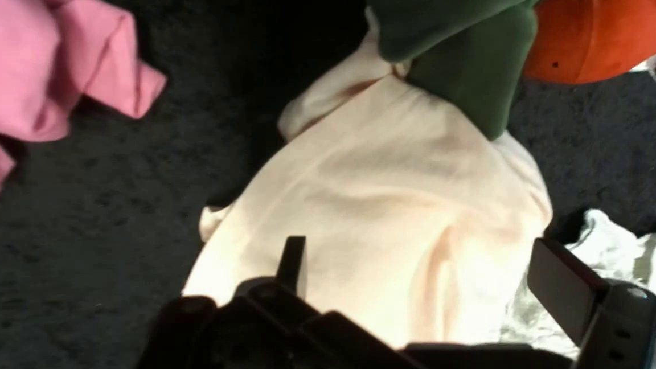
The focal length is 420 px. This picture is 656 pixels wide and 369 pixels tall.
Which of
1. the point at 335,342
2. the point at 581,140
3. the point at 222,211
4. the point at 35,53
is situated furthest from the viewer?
the point at 581,140

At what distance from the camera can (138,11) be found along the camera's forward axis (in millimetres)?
223

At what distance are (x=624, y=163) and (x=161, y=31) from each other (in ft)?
1.15

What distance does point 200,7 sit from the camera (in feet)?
0.74

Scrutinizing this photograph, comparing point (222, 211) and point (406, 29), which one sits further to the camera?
point (222, 211)

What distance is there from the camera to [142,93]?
0.23 meters

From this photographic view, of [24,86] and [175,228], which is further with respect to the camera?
[175,228]

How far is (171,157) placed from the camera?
26.0 cm

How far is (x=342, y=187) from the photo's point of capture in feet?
0.78

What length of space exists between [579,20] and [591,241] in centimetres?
19.4

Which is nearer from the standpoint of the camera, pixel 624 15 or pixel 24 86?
pixel 24 86

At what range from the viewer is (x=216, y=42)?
23.6 cm

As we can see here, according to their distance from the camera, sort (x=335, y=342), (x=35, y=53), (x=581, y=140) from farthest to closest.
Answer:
(x=581, y=140) > (x=35, y=53) > (x=335, y=342)

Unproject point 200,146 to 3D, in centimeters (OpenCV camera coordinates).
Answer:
(-7.8, -2.4, 26.0)

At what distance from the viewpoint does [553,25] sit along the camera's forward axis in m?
0.21

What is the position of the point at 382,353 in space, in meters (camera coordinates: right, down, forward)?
(0.011, 0.034, 0.084)

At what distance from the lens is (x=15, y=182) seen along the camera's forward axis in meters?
0.25

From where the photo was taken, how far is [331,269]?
9.79 inches

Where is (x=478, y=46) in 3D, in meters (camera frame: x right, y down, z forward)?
(0.074, -0.068, 0.206)

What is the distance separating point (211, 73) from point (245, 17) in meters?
0.04

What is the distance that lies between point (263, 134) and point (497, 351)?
0.20 m

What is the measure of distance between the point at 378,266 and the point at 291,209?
6.2 centimetres

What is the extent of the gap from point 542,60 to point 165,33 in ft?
0.67
